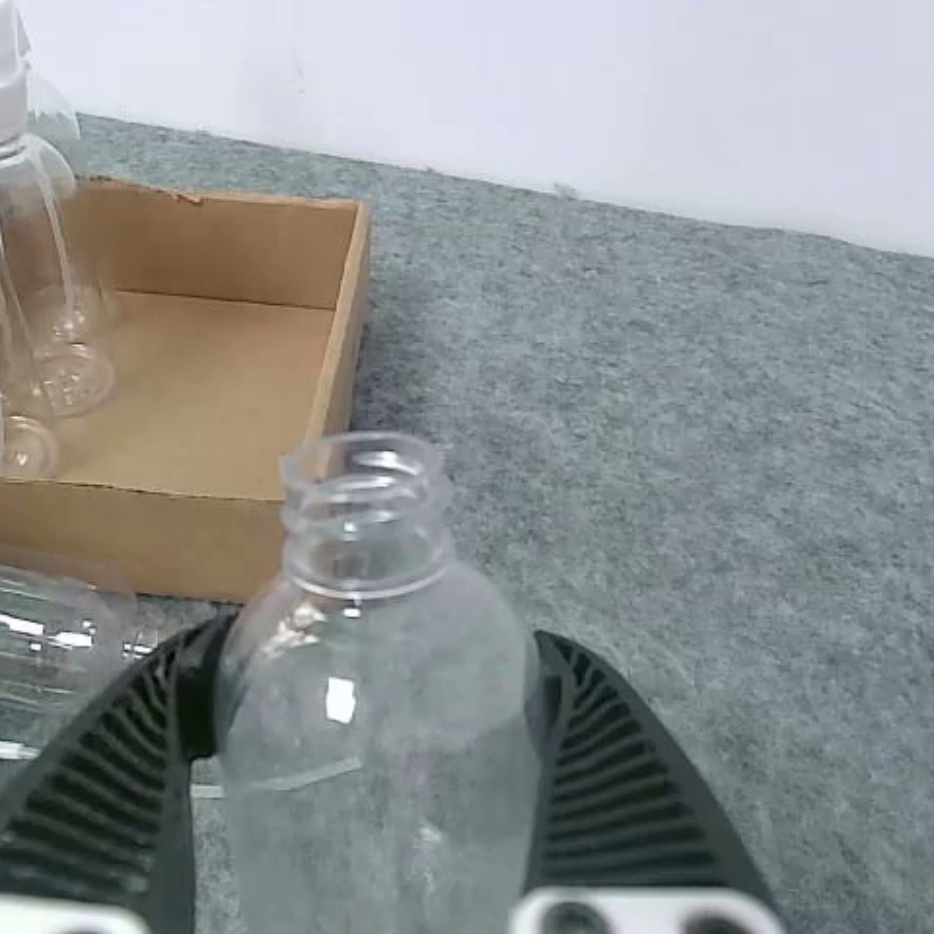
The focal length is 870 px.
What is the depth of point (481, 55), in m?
0.390
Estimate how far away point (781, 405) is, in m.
0.334
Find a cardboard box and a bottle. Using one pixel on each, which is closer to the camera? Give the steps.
Cardboard box: at (240, 287), depth ≈ 35.2 cm
Bottle: at (378, 672), depth ≈ 11.3 cm
Compare the depths: 11.3 < 35.2
Answer: bottle
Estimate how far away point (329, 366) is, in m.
0.258
